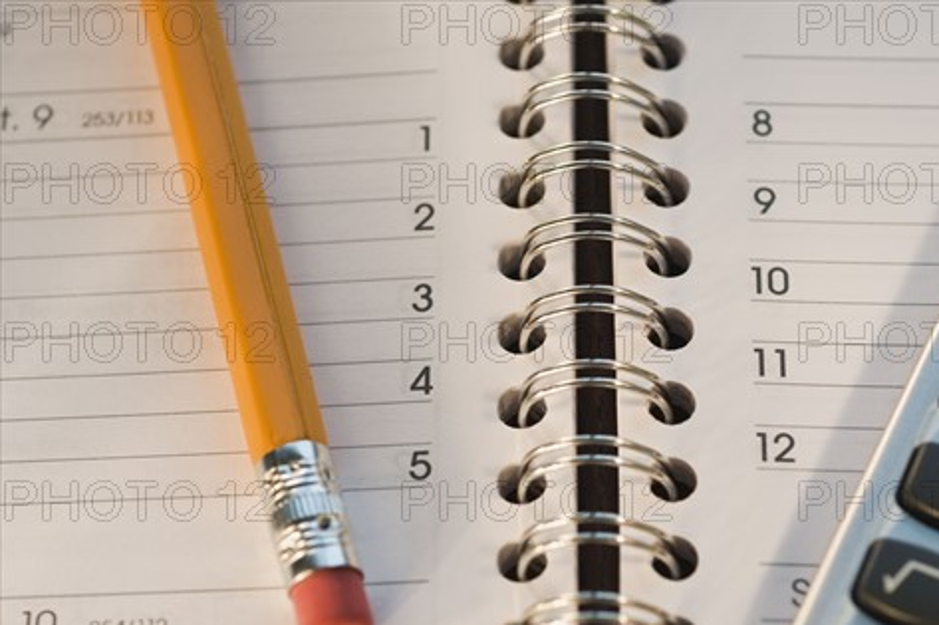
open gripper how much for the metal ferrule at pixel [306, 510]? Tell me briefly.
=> Probably around 0.007 m.
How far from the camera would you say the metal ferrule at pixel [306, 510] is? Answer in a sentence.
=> It's roughly 0.263 m from the lens.
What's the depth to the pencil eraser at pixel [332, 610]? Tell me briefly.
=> Roughly 0.259 m from the viewpoint.
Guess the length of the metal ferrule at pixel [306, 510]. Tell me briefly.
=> Around 0.013 m long.
